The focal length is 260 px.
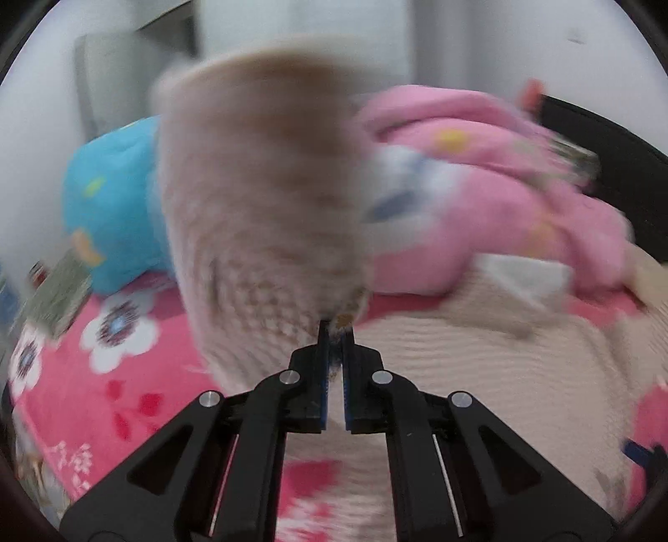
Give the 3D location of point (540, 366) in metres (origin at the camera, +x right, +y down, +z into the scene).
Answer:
(0.300, 0.148, 0.263)

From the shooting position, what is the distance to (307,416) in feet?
0.209

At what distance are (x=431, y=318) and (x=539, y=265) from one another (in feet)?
0.647

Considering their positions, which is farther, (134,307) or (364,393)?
(134,307)

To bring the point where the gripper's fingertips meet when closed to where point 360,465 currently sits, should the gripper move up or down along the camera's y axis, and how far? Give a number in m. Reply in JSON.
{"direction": "down", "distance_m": 0.174}

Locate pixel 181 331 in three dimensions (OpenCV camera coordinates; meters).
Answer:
(-0.271, 0.117, 0.381)

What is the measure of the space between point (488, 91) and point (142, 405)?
277.0cm

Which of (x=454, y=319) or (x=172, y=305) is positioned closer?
(x=454, y=319)

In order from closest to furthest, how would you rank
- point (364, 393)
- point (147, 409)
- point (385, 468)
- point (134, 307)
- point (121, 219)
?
point (364, 393), point (385, 468), point (147, 409), point (121, 219), point (134, 307)

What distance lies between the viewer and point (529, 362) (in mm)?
272

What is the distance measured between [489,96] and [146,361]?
836 mm

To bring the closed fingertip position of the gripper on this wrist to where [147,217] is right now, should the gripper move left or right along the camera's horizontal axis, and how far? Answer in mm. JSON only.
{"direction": "left", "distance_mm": 315}

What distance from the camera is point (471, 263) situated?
0.317 meters

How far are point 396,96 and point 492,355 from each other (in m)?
0.511

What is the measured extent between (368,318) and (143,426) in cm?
38.9

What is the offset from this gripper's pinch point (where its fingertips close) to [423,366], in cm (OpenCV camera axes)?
(11.4, 9.6, 16.8)

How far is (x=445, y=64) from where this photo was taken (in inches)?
72.26

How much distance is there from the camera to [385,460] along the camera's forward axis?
0.209 meters

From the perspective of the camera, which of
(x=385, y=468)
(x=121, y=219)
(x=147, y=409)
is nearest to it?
(x=385, y=468)

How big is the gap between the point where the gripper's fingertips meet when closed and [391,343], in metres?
0.223

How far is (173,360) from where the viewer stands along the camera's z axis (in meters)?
0.333

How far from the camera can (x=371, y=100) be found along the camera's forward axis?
46.9cm

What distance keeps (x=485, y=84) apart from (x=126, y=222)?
8.711 ft

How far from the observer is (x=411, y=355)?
1.028 ft

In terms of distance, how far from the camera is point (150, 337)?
0.369 metres

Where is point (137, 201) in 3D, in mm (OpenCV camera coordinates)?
(-331, -107, 324)

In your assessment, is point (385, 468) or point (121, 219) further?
point (121, 219)
